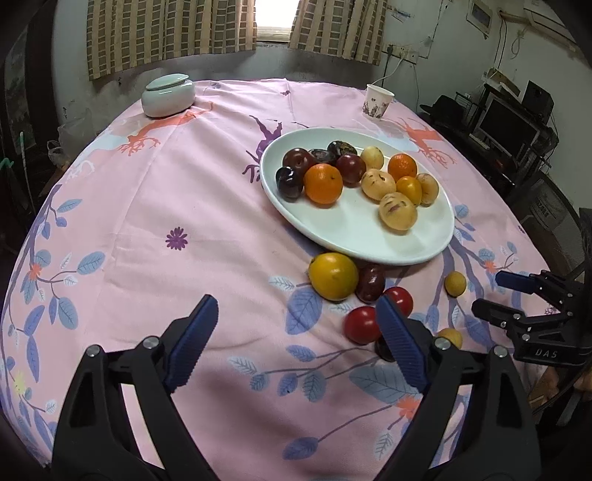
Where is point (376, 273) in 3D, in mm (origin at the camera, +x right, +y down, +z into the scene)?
(66, 32, 179)

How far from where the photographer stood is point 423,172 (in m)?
0.306

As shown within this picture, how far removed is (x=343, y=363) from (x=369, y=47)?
121.9 centimetres

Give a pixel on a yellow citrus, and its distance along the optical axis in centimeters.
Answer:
(333,276), 17.1 centimeters

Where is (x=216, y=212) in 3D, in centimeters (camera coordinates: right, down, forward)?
(-8.6, -2.4, 23.6)

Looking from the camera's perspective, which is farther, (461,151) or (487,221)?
(461,151)

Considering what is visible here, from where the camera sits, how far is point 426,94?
1076 millimetres

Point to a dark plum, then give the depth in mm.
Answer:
(370, 283), 176 mm

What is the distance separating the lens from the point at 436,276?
0.217 m

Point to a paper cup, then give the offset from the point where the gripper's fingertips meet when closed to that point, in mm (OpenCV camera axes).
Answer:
(377, 101), offset (194, -351, 317)

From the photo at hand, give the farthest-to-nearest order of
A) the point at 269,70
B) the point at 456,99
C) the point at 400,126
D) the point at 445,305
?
1. the point at 456,99
2. the point at 269,70
3. the point at 400,126
4. the point at 445,305

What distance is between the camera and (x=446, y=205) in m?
0.258

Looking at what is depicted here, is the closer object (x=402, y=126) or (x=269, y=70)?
(x=402, y=126)

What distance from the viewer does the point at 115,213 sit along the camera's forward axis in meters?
0.214

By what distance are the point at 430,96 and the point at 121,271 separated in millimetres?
1666

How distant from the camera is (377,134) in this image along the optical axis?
1.403ft

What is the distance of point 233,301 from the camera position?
0.177 metres

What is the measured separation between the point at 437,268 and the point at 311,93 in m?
0.569

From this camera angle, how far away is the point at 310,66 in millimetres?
942

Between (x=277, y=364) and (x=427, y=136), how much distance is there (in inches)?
22.52

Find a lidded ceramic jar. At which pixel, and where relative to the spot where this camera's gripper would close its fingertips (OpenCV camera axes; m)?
(168,94), offset (-0.279, -0.342, 0.241)
